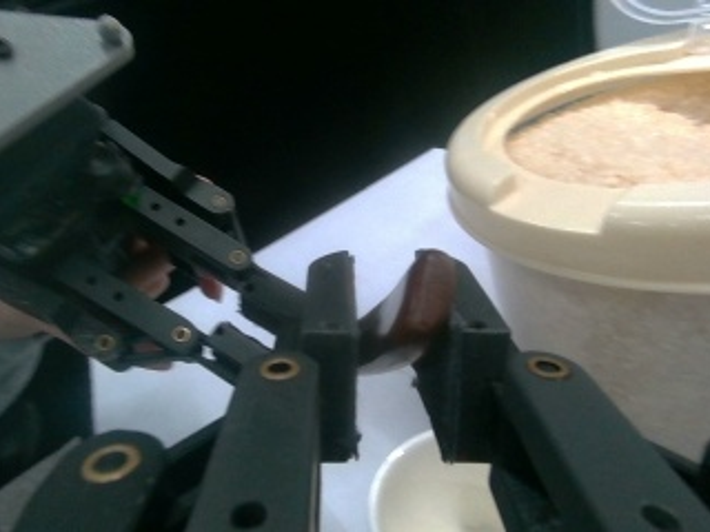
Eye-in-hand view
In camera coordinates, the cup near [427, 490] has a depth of 201 mm.
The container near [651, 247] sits 134 mm from the camera.
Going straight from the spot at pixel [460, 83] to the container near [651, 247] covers 1422 mm.
